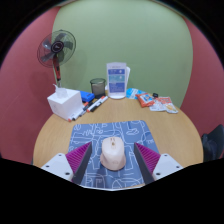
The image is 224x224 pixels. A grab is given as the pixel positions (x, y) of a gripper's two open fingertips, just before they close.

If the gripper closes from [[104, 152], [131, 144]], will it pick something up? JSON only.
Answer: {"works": false, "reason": "finger_hits_object"}

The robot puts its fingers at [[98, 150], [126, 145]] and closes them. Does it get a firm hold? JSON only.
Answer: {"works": true}

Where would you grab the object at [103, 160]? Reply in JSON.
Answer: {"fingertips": [[97, 155], [127, 151]]}

